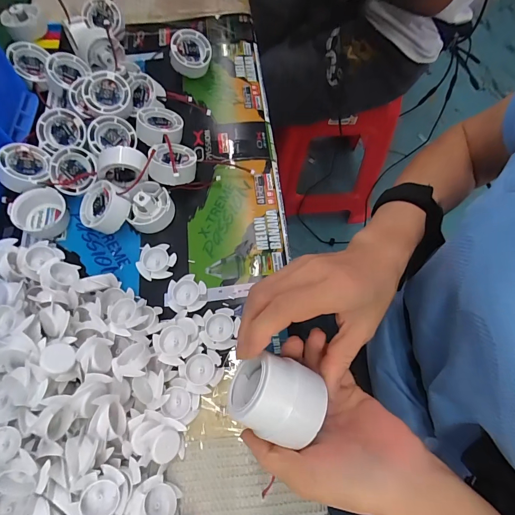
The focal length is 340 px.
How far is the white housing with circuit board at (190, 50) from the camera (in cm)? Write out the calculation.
Edges: (191, 29), (191, 79)
Physical size: about 6.8 cm
Size in pixels = 79 - 29 = 50 px
Distance from the camera = focal length * physical size / size in pixels = 340 * 6.8 / 50 = 46.2 cm
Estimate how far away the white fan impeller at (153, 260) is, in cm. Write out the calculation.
Edges: (136, 262), (176, 262)
Physical size: about 4.4 cm
Size in pixels = 176 - 136 = 40 px
Distance from the camera = focal length * physical size / size in pixels = 340 * 4.4 / 40 = 37.4 cm
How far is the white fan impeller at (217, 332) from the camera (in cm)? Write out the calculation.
Edges: (221, 308), (221, 350)
Physical size: about 4.2 cm
Size in pixels = 350 - 308 = 42 px
Distance from the camera = focal length * physical size / size in pixels = 340 * 4.2 / 42 = 34.0 cm
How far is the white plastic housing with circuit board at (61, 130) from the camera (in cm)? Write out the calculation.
Edges: (35, 130), (86, 130)
Physical size: about 6.1 cm
Size in pixels = 86 - 35 = 51 px
Distance from the camera = focal length * physical size / size in pixels = 340 * 6.1 / 51 = 40.7 cm
